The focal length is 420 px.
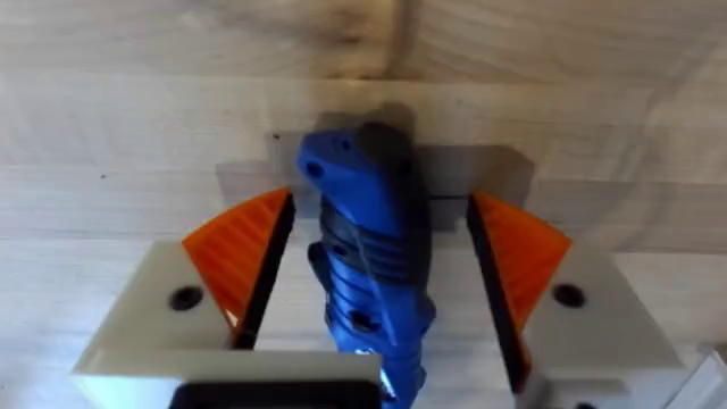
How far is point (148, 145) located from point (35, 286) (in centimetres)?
13.9

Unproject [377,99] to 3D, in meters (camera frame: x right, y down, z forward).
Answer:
(0.004, -0.039, 0.164)

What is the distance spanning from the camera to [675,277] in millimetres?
237

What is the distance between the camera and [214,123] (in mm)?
175

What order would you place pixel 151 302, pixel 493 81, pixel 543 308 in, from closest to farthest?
pixel 543 308 < pixel 151 302 < pixel 493 81

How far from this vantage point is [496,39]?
150 mm

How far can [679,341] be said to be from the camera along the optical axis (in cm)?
27.7

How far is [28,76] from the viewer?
0.165 metres

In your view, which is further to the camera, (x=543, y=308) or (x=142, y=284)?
(x=142, y=284)

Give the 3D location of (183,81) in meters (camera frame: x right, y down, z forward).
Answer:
(-0.073, -0.046, 0.164)

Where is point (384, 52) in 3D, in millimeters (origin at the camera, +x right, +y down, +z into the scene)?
(6, -53, 152)

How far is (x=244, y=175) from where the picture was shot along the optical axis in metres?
0.191

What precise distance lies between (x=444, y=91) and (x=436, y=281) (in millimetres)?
117

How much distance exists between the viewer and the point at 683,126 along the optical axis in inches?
6.73

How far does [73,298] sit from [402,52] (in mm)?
245

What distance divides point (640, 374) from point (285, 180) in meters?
0.147

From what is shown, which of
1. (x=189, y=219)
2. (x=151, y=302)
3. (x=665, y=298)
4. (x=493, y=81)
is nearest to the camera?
(x=151, y=302)

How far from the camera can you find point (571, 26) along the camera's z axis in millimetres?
146

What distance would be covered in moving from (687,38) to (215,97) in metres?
0.177

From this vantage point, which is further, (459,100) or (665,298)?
(665,298)

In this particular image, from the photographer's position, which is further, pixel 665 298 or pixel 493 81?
pixel 665 298

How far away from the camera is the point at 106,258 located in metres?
0.234

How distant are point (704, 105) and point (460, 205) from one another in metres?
0.103
